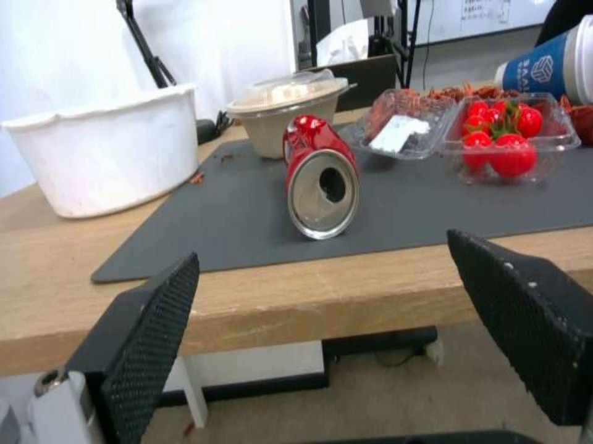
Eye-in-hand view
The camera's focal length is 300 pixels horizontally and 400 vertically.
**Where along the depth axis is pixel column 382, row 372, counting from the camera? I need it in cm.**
109.8cm

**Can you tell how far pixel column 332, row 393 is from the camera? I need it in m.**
1.066m

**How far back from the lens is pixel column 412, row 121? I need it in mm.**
403mm

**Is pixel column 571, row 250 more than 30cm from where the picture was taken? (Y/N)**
N

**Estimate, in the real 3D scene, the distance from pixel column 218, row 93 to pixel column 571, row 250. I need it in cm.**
74.6cm

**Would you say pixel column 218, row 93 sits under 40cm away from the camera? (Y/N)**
N

